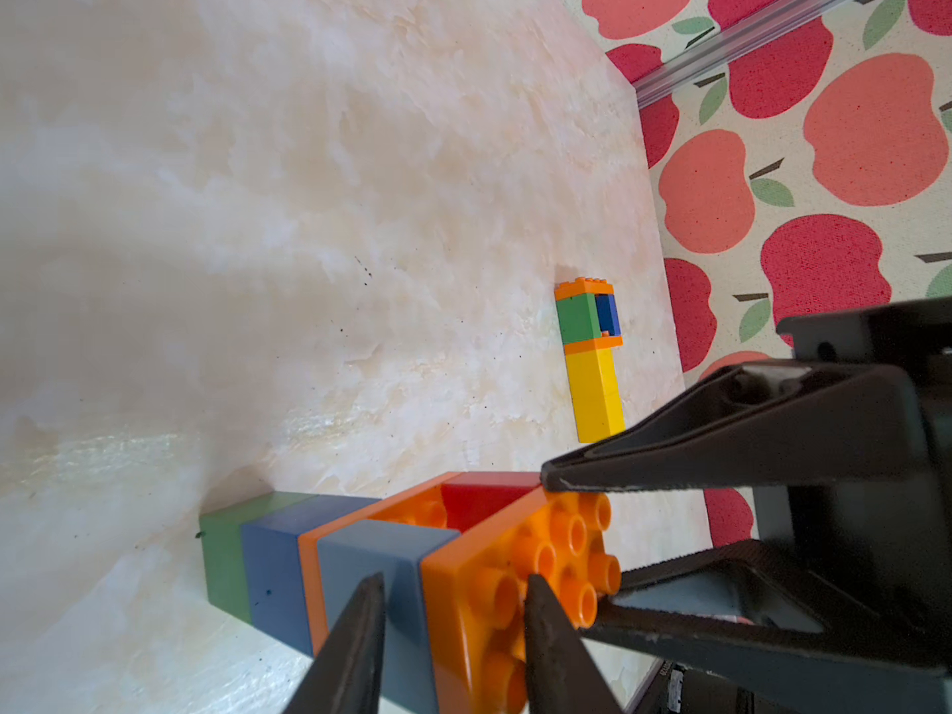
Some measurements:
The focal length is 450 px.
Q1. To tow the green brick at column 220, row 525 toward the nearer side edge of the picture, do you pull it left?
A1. yes

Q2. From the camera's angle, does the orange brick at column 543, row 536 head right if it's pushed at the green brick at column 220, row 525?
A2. no

